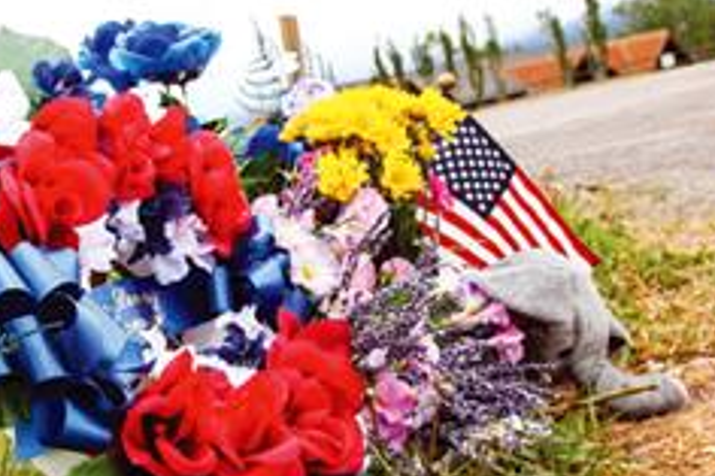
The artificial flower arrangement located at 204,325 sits 1.44 metres from the camera.
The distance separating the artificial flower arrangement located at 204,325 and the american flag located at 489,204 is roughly 0.56 metres.
